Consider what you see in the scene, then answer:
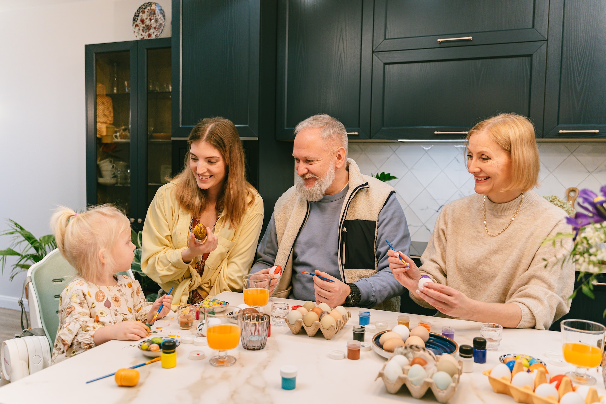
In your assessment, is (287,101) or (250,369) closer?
(250,369)

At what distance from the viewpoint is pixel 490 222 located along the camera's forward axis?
1774 millimetres

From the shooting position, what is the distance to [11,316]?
4227 mm

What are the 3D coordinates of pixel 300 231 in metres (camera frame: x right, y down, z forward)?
(-0.01, 0.14, 2.16)

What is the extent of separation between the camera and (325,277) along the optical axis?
1649mm

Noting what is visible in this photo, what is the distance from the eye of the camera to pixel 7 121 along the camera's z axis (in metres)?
4.40

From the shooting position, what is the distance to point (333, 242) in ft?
6.89

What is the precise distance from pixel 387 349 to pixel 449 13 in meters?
2.25

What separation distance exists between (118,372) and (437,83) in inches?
94.5

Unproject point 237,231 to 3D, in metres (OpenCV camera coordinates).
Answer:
(-0.32, 0.14, 2.18)

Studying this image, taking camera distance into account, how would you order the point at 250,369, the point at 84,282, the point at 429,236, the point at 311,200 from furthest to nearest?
the point at 429,236 → the point at 311,200 → the point at 84,282 → the point at 250,369

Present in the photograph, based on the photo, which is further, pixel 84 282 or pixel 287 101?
pixel 287 101

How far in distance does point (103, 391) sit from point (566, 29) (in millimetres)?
2807

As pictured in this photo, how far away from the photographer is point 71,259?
1.57 metres

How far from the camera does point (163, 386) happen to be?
1.06 meters

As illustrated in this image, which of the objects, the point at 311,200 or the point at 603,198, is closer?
the point at 603,198

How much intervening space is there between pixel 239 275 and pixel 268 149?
1.13m

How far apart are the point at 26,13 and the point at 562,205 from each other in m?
4.78

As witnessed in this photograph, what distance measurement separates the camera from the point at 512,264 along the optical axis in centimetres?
167

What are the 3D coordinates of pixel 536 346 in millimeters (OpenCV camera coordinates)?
(688, 426, 1336)

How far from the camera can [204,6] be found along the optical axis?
9.61 ft

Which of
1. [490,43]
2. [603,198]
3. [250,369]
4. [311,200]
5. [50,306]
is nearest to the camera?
[603,198]

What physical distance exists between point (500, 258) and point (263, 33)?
1976 mm
